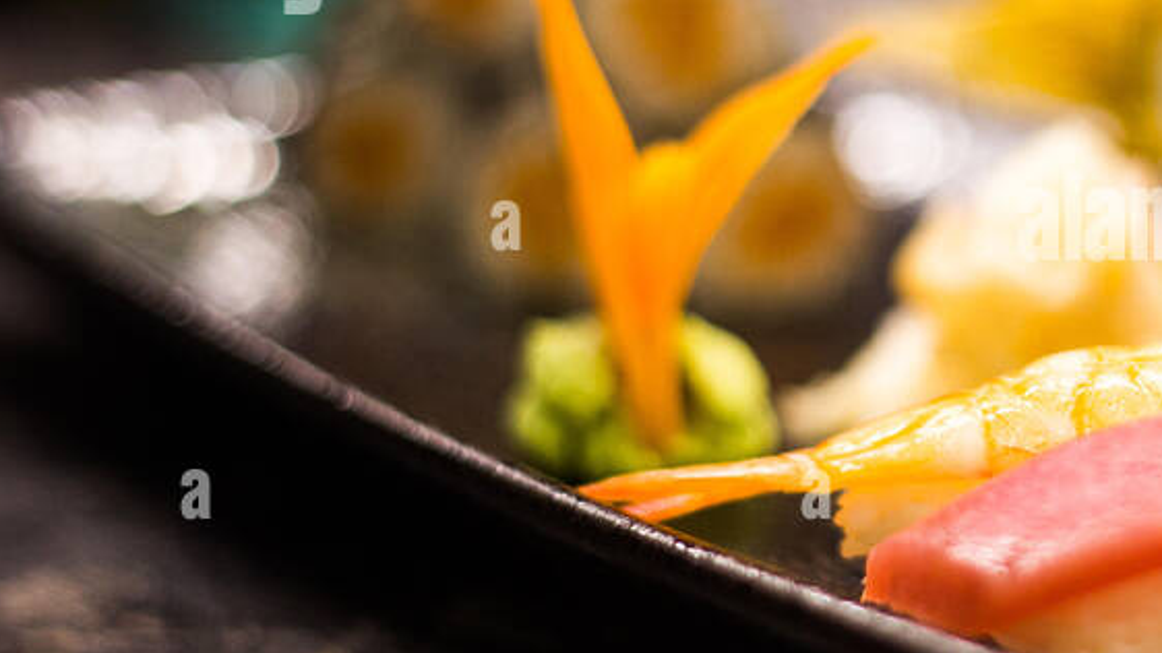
What would the green wasabi measure tip to tip?
0.030 m
